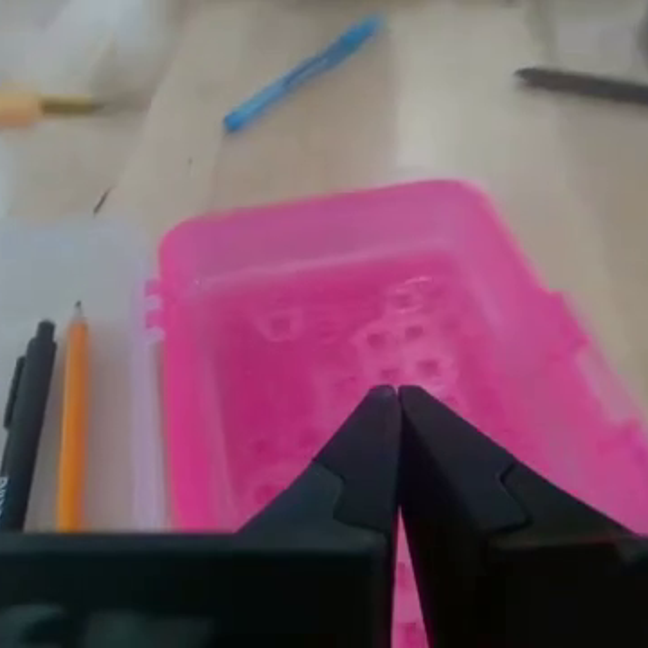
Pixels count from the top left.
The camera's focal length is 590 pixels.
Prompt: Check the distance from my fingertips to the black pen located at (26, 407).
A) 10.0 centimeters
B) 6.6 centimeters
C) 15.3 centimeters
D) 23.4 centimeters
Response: C

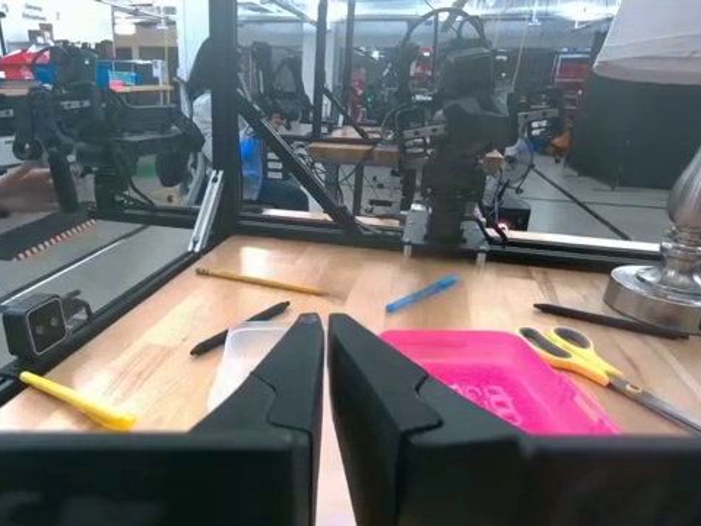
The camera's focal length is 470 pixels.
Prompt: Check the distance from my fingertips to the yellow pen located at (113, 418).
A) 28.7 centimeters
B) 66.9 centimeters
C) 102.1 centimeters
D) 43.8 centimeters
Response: A

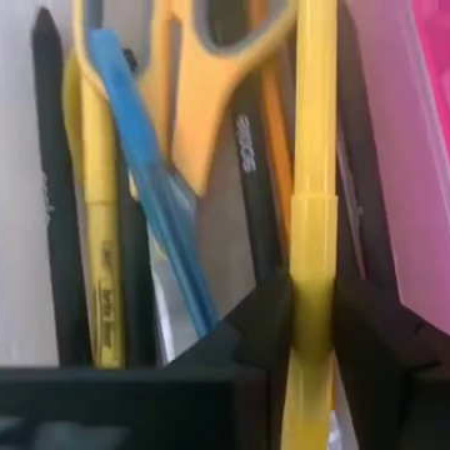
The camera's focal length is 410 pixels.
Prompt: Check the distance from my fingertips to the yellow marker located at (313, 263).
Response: 1.8 centimeters

